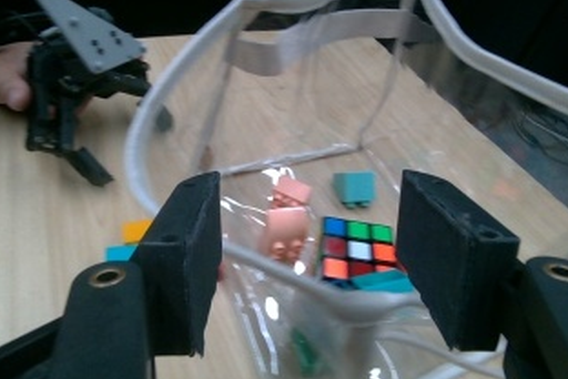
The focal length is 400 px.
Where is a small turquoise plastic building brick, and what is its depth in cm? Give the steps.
Location: (352, 183)
Edge pixels: (335, 190), (374, 190)
Size in the image = 374 - 335 = 39 px
Real size ≈ 3.7 cm
Distance from the camera = focal length * real size / size in the image = 400 * 3.7 / 39 = 37.9 cm
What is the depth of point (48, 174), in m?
0.36
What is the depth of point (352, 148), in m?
0.45
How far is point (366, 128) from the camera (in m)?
0.48
